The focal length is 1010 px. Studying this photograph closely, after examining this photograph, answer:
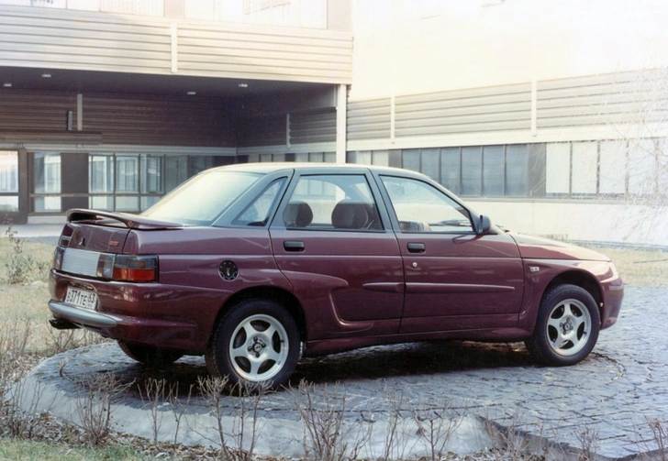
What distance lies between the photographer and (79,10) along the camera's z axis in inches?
1198

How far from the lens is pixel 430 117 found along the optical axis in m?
32.5

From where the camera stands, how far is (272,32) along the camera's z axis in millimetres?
33125

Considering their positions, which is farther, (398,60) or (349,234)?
(398,60)

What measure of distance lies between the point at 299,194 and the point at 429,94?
83.1 feet

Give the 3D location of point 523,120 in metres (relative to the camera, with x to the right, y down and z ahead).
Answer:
(5.44, -3.16, 29.03)

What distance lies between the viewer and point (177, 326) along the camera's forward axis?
6.82 m

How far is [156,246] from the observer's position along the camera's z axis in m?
6.83

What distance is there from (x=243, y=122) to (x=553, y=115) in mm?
18442

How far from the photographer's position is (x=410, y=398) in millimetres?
7125

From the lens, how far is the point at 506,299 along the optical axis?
8.27m

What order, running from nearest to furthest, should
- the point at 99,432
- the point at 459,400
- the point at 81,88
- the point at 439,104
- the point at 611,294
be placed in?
the point at 99,432
the point at 459,400
the point at 611,294
the point at 439,104
the point at 81,88

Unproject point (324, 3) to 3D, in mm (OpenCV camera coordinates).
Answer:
(-329, -7760, 34469)

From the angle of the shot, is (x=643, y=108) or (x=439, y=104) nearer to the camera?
(x=643, y=108)

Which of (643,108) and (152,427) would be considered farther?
(643,108)

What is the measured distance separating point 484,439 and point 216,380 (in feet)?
5.60

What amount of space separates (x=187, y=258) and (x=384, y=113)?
2801cm

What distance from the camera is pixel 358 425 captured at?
20.3ft

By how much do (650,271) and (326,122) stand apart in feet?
67.2

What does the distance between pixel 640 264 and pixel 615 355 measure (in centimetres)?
1149

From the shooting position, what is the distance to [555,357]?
8.48 meters

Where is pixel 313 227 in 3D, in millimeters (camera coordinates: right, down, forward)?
(-154, -21, 7547)

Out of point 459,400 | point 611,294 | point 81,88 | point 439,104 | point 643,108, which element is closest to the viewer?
point 459,400
